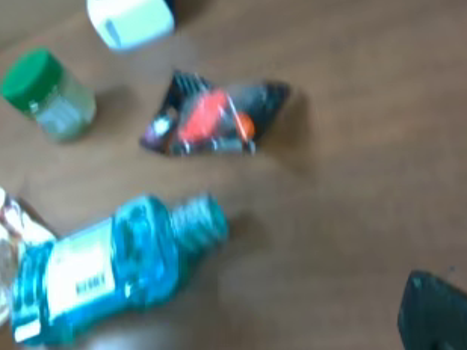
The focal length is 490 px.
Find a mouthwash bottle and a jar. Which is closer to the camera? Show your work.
Mouthwash bottle: pixel (111, 270), depth ~ 32.9 cm
Jar: pixel (43, 91), depth ~ 47.8 cm
Comparison: 32.9 < 47.8
Closer to the camera: mouthwash bottle
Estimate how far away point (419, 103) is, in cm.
31.9
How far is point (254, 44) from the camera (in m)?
0.454
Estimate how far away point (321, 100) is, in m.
0.367
